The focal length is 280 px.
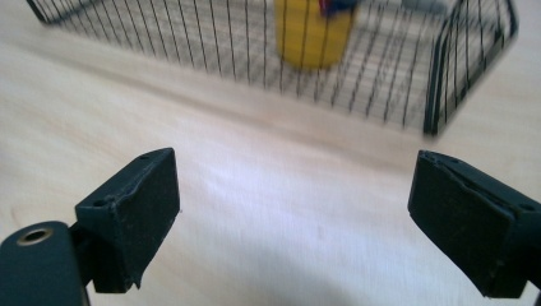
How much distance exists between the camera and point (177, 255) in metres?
0.14

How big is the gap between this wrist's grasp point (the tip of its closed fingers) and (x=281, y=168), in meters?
0.06

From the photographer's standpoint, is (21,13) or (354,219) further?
(21,13)

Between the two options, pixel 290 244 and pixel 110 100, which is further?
pixel 110 100

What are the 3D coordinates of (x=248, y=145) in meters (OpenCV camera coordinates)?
(-0.014, -0.004, 0.184)

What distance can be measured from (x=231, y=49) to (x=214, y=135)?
10.3 centimetres

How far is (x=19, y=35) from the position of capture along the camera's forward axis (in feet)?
0.88

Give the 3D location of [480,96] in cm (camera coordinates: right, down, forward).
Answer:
(16.6, -4.5, 21.7)

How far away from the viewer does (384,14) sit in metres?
0.30

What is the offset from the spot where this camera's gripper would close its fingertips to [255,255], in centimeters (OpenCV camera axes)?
(-1.6, 4.6, 2.8)

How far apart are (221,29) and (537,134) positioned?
0.891 ft

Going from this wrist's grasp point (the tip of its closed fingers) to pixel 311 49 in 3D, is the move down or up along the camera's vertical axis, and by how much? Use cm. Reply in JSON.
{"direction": "up", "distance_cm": 8.6}

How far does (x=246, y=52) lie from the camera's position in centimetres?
24.9

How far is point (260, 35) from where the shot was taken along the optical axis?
267 millimetres

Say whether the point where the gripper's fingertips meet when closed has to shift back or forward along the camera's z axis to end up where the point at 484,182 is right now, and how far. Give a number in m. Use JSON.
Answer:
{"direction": "back", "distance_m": 0.043}

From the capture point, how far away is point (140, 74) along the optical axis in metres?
0.23

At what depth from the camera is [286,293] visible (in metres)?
0.13

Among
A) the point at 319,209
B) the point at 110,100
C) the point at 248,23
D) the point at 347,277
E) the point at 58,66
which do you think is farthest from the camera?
the point at 248,23

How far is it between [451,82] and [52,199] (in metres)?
0.29

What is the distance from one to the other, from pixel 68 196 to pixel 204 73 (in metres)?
0.13

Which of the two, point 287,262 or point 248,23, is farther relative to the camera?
point 248,23

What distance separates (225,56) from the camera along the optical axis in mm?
247

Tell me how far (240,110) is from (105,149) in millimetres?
94

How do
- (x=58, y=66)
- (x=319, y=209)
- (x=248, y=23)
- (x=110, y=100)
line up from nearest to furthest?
(x=319, y=209), (x=110, y=100), (x=58, y=66), (x=248, y=23)

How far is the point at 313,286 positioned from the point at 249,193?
0.06m

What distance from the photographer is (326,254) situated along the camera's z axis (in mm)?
141

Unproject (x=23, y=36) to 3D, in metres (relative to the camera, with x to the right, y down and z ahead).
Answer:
(-0.238, -0.113, 0.267)
